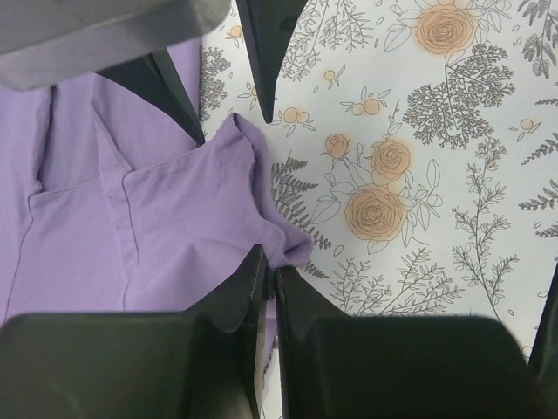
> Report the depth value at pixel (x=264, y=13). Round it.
around 0.12m
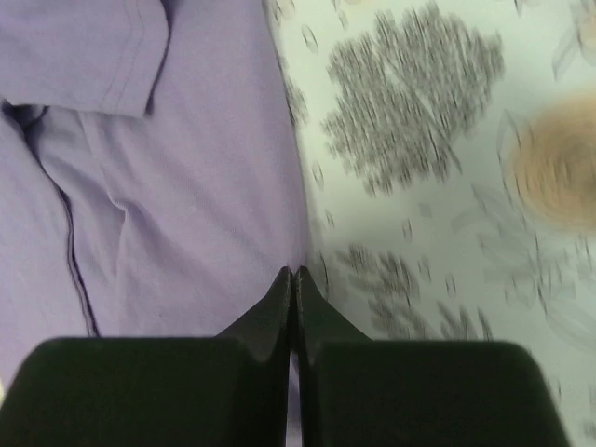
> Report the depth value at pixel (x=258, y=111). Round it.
around 0.14m
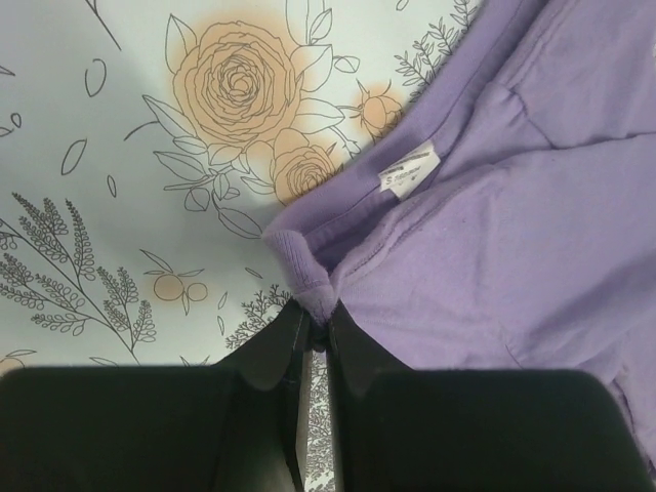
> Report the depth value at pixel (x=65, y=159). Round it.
around 0.12m
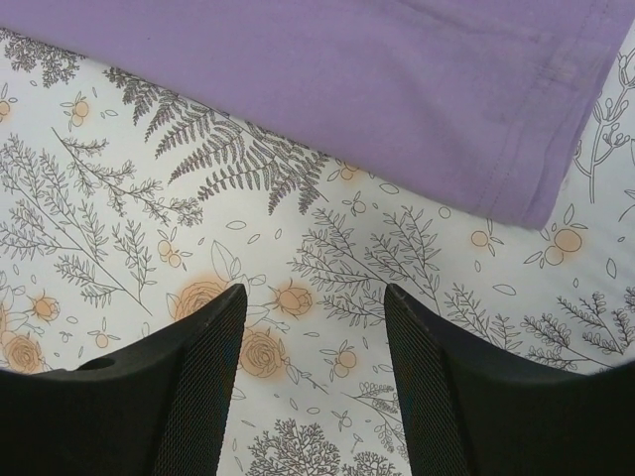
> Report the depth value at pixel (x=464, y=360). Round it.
around 0.08m
